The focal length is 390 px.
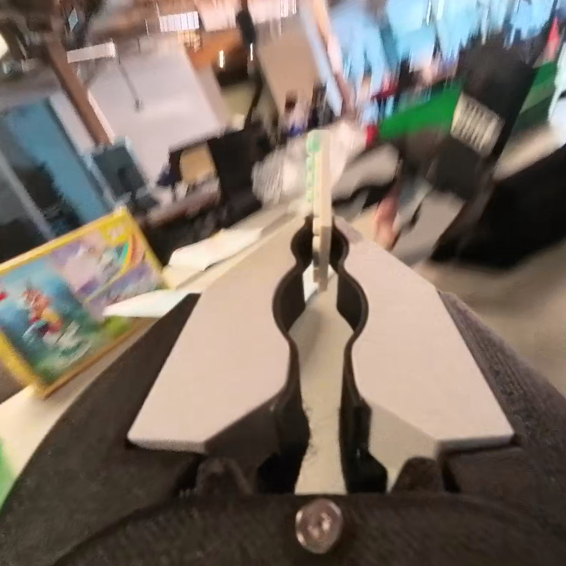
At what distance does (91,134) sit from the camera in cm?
502.0

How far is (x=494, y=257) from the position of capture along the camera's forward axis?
0.324 meters

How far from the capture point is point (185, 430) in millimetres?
69

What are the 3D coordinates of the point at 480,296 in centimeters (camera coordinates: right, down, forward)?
(15.8, 1.0, 29.2)

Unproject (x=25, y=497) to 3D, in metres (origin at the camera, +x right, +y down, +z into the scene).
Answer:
(-0.036, 0.031, 0.063)

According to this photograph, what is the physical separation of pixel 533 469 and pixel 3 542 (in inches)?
2.97

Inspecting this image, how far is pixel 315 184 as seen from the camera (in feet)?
0.421

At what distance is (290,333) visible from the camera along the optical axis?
0.366 metres

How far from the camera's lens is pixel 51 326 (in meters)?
0.470

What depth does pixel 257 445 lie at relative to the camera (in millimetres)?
71

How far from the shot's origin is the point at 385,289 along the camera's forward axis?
95 mm

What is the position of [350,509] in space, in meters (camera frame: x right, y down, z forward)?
(0.010, 0.030, 0.053)

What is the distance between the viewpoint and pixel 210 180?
3124 mm
